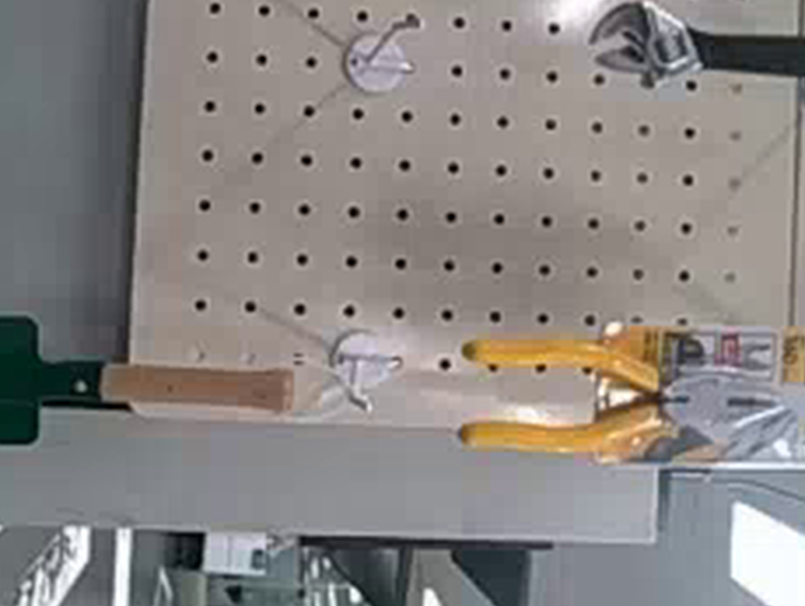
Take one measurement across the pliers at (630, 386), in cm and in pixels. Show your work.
Physical size: about 6.5 cm
Opposite edges: (630, 331), (630, 460)
Size in the image = 460 - 331 = 129 px
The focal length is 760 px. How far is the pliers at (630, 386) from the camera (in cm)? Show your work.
Depth = focal length * physical size / size in the image = 760 * 6.5 / 129 = 38.3 cm
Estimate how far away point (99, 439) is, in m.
0.464
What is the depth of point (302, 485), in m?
0.470
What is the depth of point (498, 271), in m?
0.453
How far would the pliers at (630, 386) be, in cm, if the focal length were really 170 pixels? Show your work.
Depth = focal length * physical size / size in the image = 170 * 6.5 / 129 = 8.6 cm
